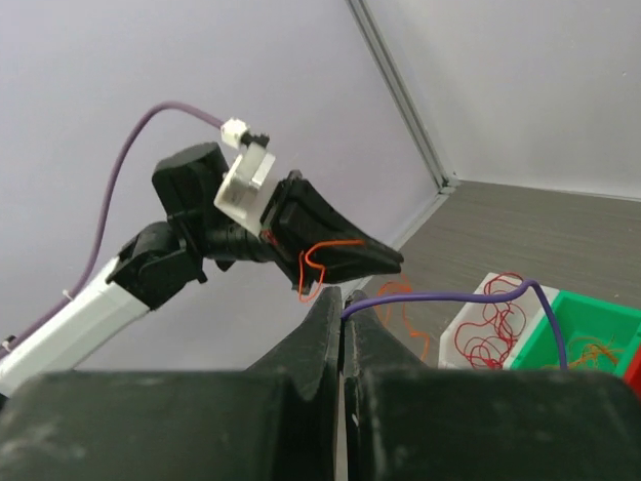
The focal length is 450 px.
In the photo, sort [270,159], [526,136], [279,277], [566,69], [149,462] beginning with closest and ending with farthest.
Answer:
[149,462]
[270,159]
[566,69]
[526,136]
[279,277]

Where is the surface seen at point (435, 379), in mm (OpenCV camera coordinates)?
(9, 11, 33)

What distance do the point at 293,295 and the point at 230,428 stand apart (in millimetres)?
986

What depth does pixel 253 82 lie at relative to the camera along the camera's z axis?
0.87 metres

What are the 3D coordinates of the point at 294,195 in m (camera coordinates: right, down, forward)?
(-0.021, -0.039, 0.391)

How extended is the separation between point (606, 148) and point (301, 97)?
589 millimetres

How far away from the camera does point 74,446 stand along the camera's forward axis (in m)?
0.03

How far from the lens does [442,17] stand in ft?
2.70

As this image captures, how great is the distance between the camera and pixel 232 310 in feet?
3.08

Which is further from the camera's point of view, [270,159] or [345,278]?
[345,278]

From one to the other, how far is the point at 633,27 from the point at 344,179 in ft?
1.95

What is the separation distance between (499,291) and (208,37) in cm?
67.0

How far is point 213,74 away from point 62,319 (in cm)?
53.5

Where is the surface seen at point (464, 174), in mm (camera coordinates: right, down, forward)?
(360, -164, 1087)

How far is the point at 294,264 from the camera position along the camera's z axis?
0.41 metres

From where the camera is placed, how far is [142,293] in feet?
1.50

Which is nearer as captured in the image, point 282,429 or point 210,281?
point 282,429

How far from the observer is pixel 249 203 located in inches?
14.45

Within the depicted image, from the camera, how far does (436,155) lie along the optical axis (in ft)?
3.66

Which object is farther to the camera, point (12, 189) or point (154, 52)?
point (154, 52)

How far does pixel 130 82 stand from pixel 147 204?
207 mm

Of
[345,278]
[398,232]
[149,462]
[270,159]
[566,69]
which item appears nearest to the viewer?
[149,462]

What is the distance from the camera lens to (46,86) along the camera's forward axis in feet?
2.32
